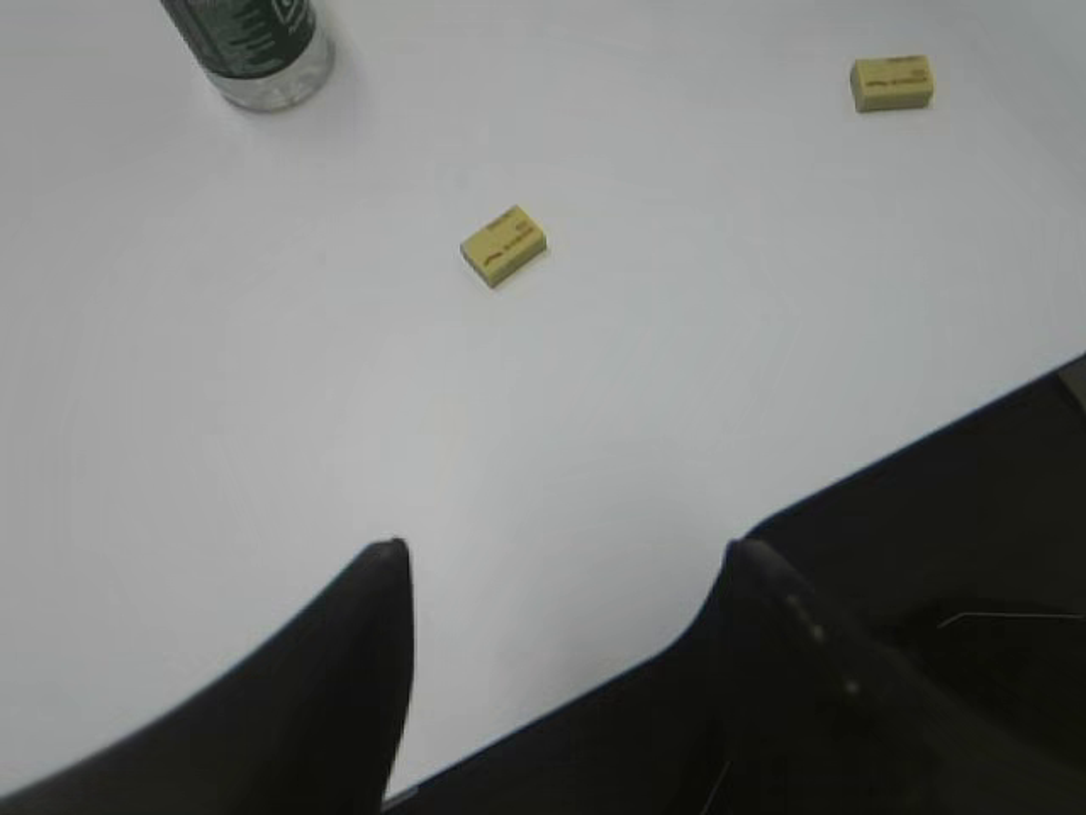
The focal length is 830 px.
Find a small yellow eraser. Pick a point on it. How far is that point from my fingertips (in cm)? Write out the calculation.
Where the fingertips would meet: at (562, 623), depth ≈ 12.0 cm
Small yellow eraser: at (511, 238), depth ≈ 35.8 cm
Forward = object depth - fingertip depth = 35.8 - 12.0 = 23.8 cm
Right of the fingertips ≈ -1.6 cm
Down from the fingertips ≈ -9.5 cm
Total distance = √(forward² + right² + down²) = √(23.8² + (-1.6)² + (-9.5)²) = 25.7 cm
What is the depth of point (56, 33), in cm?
43.2
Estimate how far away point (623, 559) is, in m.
0.314
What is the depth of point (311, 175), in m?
0.389
